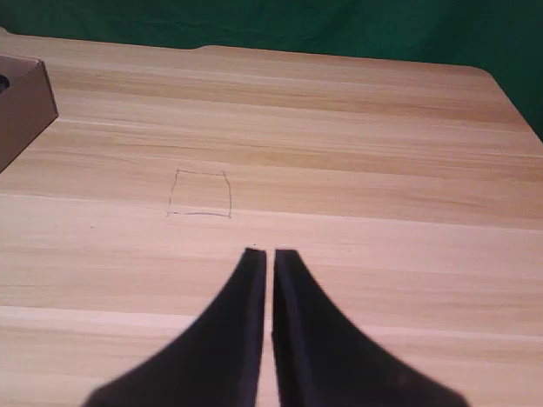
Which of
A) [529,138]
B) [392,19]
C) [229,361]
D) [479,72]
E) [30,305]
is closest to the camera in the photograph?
[229,361]

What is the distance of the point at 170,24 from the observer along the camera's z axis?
0.98 meters

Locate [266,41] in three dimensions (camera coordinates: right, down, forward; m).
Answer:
(-0.012, -0.393, 1.023)

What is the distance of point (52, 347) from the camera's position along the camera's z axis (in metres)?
0.35

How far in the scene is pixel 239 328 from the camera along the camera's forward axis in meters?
0.08

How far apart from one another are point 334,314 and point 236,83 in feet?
2.08

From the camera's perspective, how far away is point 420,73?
0.76 metres

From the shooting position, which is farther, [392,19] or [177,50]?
[392,19]

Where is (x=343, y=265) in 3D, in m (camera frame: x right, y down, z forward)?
(0.072, 0.063, 0.436)

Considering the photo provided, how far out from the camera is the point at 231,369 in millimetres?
65

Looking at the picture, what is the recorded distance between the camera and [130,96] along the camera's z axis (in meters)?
0.62

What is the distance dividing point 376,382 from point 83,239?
420mm

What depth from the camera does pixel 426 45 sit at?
994mm

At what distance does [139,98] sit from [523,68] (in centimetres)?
85.4

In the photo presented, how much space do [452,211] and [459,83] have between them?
0.34 metres

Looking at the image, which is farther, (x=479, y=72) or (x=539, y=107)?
(x=539, y=107)

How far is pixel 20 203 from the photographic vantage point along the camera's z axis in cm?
45.7

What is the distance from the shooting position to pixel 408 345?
1.247 ft

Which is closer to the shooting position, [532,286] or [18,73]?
[532,286]

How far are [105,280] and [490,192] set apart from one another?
456 mm

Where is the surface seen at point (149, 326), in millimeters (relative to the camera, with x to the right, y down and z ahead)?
(-104, 105, 371)

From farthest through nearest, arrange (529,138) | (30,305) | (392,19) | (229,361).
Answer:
(392,19), (529,138), (30,305), (229,361)

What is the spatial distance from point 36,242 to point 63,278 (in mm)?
57
